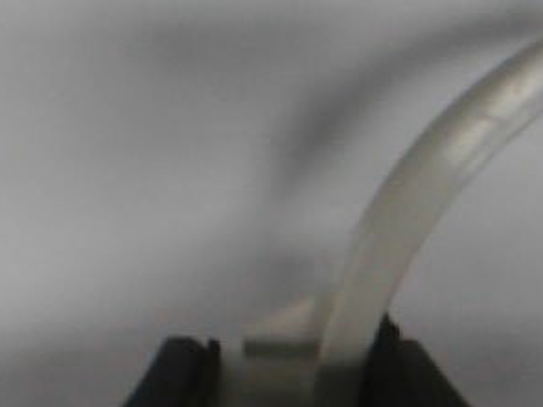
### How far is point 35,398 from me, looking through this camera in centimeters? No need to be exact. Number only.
18

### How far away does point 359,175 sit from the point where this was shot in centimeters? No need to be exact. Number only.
19

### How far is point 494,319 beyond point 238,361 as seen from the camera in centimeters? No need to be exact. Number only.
7

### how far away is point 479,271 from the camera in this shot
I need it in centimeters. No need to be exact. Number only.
19

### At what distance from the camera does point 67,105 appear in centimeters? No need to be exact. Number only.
18

